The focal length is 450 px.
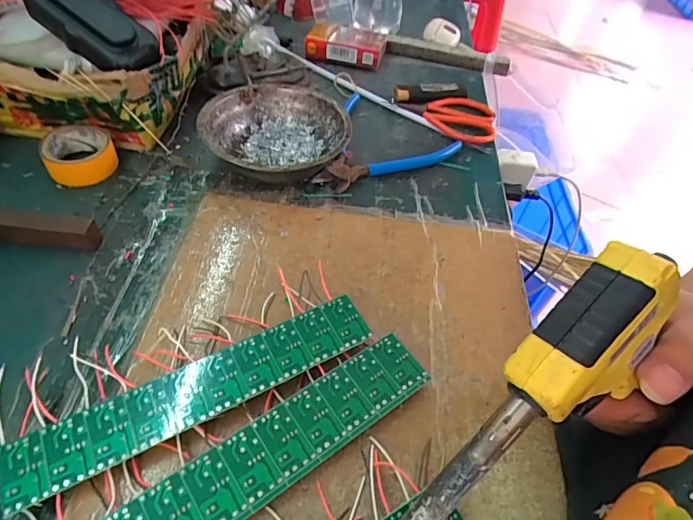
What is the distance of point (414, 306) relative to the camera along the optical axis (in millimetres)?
324

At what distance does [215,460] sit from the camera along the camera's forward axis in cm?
23.3

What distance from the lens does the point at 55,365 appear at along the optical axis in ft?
0.908

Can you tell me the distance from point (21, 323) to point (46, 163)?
14.2 cm

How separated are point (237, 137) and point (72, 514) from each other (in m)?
0.315

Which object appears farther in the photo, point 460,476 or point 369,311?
point 369,311

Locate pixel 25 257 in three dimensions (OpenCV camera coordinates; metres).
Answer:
(-0.231, -0.001, 0.327)

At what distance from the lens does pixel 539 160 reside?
0.562 metres

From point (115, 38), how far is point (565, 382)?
400mm

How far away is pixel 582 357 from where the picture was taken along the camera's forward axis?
182 millimetres

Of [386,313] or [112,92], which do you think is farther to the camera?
[112,92]

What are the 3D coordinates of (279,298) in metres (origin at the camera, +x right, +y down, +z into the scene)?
(-0.046, 0.027, 0.317)

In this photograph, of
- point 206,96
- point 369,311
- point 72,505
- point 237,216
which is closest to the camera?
point 72,505

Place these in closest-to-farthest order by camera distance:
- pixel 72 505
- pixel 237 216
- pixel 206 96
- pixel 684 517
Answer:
1. pixel 684 517
2. pixel 72 505
3. pixel 237 216
4. pixel 206 96

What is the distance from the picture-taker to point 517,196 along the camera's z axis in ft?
1.746

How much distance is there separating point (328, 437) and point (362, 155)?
0.905ft

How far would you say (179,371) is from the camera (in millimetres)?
262

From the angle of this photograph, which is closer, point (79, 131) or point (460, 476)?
point (460, 476)

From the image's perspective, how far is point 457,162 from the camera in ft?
1.443

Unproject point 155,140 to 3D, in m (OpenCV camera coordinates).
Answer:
(-0.167, -0.105, 0.398)

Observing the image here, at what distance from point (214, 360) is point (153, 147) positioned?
0.232 meters

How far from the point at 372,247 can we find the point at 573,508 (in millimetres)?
208

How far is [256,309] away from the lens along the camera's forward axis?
1.012 feet
